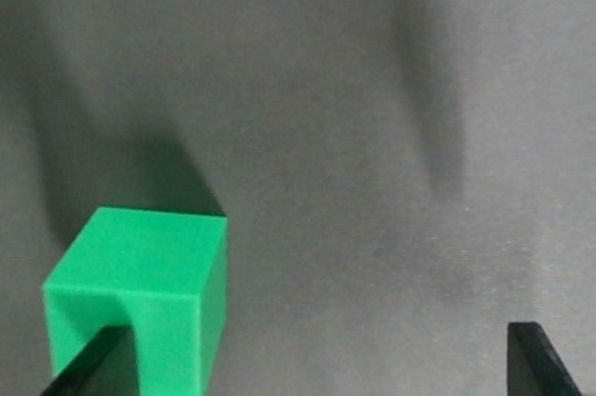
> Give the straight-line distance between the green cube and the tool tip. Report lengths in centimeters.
5.2 cm
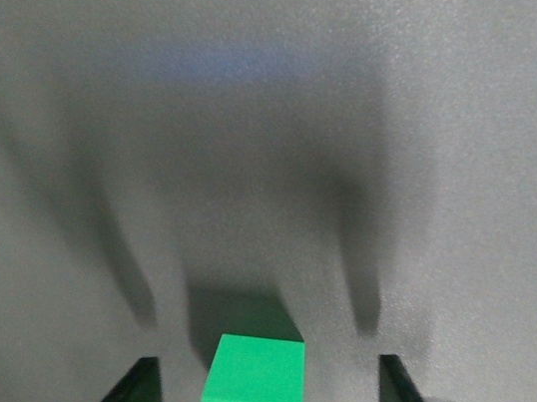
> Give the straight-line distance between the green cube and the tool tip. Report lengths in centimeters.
3.3 cm
